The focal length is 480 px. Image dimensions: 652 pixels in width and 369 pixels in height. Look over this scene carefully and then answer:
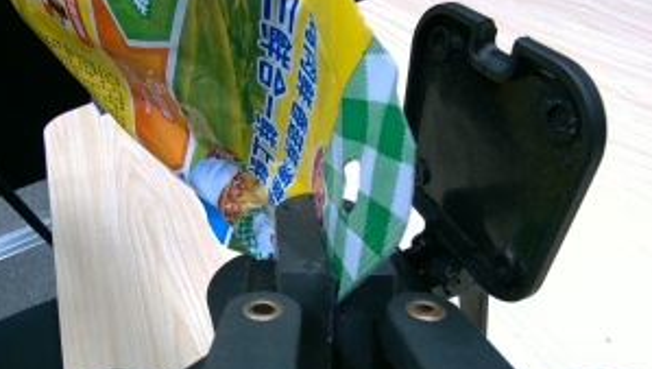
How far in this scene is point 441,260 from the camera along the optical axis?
0.17 meters

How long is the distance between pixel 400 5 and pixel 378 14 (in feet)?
0.09

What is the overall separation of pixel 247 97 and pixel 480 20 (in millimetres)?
64

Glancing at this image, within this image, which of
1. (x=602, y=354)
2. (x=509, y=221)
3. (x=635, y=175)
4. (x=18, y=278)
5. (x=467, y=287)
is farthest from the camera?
(x=18, y=278)

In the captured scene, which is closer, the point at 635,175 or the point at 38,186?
the point at 635,175

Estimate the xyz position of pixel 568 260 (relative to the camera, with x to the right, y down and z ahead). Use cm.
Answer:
(12.8, 4.1, 26.6)

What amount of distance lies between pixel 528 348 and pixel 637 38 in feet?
1.05

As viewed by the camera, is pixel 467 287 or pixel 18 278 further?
pixel 18 278

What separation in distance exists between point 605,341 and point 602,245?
2.40 inches

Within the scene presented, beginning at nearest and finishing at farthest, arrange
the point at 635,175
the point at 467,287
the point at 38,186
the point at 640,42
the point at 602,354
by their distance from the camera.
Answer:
1. the point at 467,287
2. the point at 602,354
3. the point at 635,175
4. the point at 640,42
5. the point at 38,186

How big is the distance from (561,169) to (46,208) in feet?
4.75

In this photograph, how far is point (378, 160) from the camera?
0.253 ft

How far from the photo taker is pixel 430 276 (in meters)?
0.17

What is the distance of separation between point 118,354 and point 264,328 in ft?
0.74

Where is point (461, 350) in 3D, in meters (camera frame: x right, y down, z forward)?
(0.018, 0.023, 0.065)

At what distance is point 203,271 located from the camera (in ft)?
0.95

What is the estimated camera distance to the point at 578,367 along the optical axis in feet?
0.73

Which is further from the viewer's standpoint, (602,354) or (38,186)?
(38,186)

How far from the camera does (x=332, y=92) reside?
8.5 centimetres

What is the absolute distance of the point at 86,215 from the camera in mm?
345

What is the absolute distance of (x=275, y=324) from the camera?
2.68 inches

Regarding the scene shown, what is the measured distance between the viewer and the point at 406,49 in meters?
0.46

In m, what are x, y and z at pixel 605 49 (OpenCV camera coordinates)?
(0.227, -0.111, 0.419)
